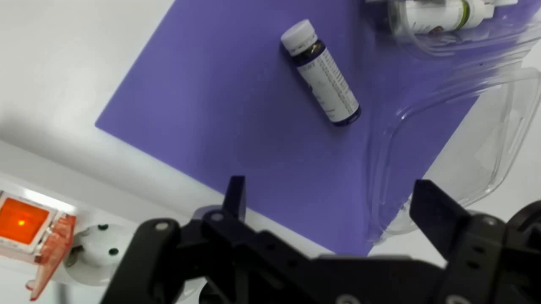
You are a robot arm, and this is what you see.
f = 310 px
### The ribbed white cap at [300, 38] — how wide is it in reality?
2.2 centimetres

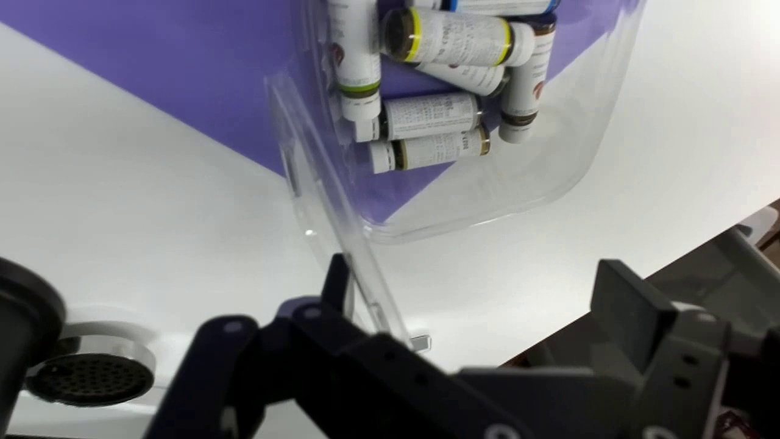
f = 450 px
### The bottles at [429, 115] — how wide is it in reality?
2.2 centimetres

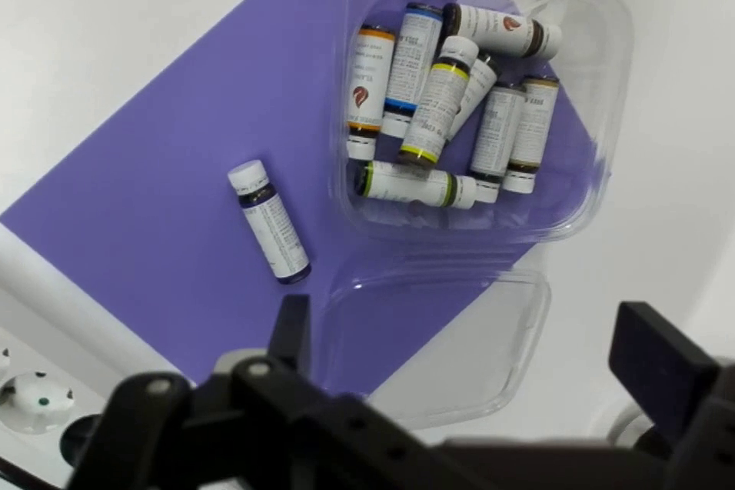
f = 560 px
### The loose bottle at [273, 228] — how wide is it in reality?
2.4 centimetres

